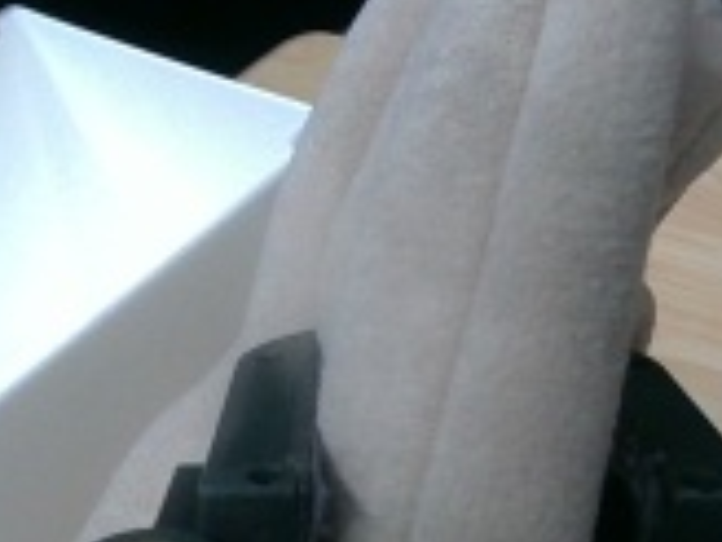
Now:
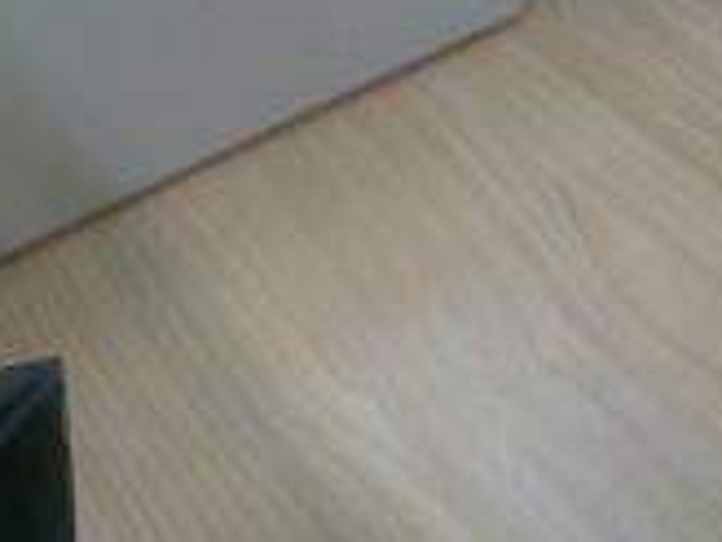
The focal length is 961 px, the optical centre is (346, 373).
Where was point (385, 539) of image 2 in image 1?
out of view
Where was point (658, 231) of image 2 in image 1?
out of view
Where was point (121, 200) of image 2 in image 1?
out of view
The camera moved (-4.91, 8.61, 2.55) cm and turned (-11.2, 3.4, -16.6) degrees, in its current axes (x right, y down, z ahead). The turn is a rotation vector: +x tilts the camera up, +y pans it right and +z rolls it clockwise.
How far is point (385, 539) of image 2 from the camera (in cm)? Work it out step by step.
Match in image 1: out of view, so can't triangulate
Depth by eye ≈ 24.3 cm
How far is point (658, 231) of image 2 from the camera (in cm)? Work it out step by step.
Match in image 1: out of view, so can't triangulate
Depth by eye ≈ 29.4 cm
